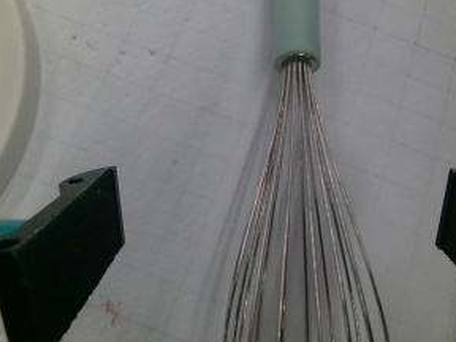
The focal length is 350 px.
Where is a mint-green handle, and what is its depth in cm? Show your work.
Position in the image: (293, 45)
Edge pixels: (274, 21), (317, 20)
Span in the image = √((317 − 274)² + (21 − 20)²) = 43 px
Physical span ≈ 1.9 cm
Distance = focal length × physical span ÷ span in the image = 350 × 1.9 ÷ 43 = 15.5 cm
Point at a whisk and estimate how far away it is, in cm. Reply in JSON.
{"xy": [304, 307], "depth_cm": 14.9}
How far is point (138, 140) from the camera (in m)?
0.160
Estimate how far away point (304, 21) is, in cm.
15.3
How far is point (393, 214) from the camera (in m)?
0.163
